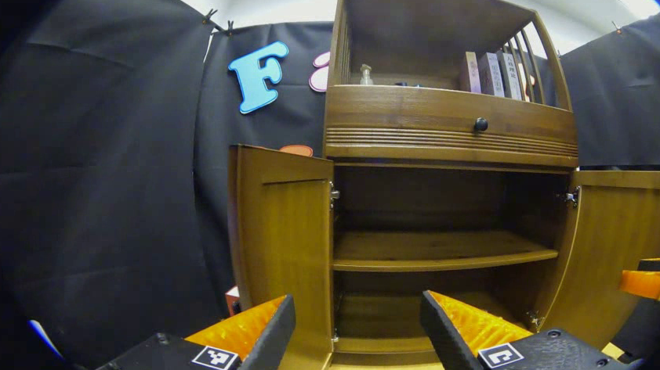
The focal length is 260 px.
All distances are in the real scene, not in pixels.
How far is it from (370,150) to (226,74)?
828 mm

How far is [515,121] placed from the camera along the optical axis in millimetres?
366

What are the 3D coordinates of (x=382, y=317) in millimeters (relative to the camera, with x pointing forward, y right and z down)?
(625, 140, 439)

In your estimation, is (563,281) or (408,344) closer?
(563,281)

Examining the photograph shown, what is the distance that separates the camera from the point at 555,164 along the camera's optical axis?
34.7cm

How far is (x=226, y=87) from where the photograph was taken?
0.880 m

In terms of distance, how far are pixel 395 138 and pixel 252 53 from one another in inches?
32.92

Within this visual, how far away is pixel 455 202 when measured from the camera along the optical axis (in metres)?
0.726

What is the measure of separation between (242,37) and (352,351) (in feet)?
4.326

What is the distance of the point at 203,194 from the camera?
0.871 m

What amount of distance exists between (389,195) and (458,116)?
0.414 metres

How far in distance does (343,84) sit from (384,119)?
21.2cm

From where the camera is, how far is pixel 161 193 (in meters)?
0.691

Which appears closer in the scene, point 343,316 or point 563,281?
point 563,281

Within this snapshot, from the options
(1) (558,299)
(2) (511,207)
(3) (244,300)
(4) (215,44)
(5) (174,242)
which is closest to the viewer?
(3) (244,300)

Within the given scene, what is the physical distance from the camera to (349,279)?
791 mm

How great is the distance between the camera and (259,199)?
0.183m

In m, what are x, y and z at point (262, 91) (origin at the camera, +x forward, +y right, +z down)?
(0.876, -0.264, -0.400)

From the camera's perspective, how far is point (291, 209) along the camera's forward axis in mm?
255

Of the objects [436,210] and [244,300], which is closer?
[244,300]

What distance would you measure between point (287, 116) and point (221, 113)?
267 millimetres

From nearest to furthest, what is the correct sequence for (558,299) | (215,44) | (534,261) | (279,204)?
1. (279,204)
2. (558,299)
3. (534,261)
4. (215,44)

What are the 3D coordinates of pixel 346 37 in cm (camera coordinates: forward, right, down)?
(55.4, 2.9, -44.0)
